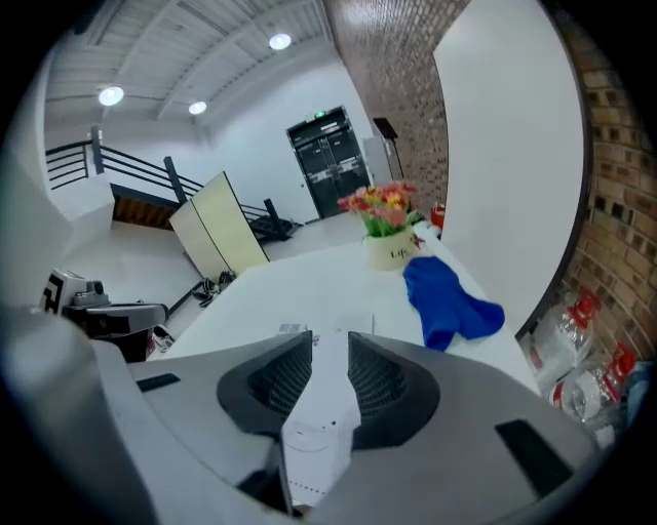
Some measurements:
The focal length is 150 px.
Figure out whether the book at (325, 400) or the surface at (218, 137) is nearer the camera.
book at (325, 400)
Depth estimate for the surface at (270, 245), please. Use cm. Roughly is fine.
453
Can you tell if the surface at (448, 277) is more than 40 centimeters away from the camera? Write 1 for yes and 0 for no.
0
